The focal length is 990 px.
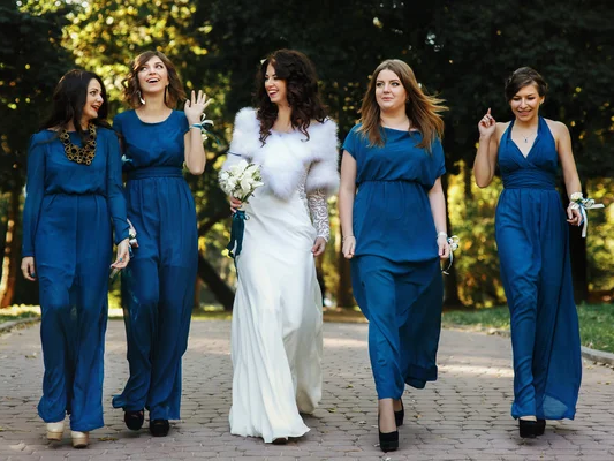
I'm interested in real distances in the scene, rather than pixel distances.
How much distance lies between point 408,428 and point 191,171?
2313 millimetres

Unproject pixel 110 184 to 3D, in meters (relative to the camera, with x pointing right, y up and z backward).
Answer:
(-1.27, 0.29, -6.35)

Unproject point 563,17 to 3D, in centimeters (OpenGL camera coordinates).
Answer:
(503, 416, -1945)

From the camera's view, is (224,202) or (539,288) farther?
(224,202)

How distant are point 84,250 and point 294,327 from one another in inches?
57.7

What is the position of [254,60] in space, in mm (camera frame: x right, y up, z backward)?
(-1120, 3590, -20908)

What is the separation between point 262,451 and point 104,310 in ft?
4.44

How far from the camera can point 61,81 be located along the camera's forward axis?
20.8ft

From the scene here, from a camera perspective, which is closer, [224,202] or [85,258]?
[85,258]

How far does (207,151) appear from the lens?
27494 millimetres

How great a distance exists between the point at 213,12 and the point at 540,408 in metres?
15.3

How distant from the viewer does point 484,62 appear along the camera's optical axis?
65.1ft

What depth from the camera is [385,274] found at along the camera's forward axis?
6.35 metres

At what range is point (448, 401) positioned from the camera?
808cm

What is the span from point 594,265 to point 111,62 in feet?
53.0

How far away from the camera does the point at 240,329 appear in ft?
21.6

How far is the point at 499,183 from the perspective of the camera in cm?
2907

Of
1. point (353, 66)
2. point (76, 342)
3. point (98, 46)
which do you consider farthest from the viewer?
point (98, 46)

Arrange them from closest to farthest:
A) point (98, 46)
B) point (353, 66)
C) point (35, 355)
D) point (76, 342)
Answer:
1. point (76, 342)
2. point (35, 355)
3. point (353, 66)
4. point (98, 46)

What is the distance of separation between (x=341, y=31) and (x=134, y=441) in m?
16.1

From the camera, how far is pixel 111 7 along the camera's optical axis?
24.1 m

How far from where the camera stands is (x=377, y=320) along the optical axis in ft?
20.3

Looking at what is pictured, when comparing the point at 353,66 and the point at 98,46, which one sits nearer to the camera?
the point at 353,66
